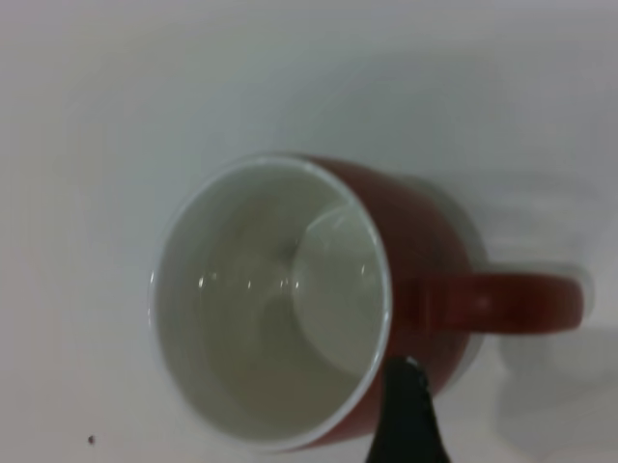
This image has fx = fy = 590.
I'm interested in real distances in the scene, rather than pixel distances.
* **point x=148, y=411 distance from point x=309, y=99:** 16 centimetres
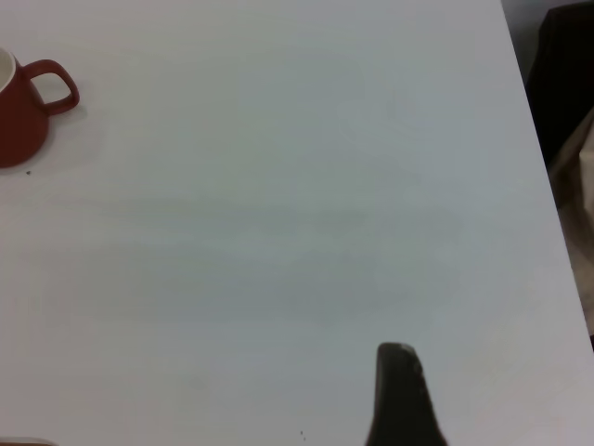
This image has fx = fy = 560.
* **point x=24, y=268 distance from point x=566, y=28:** 84 centimetres
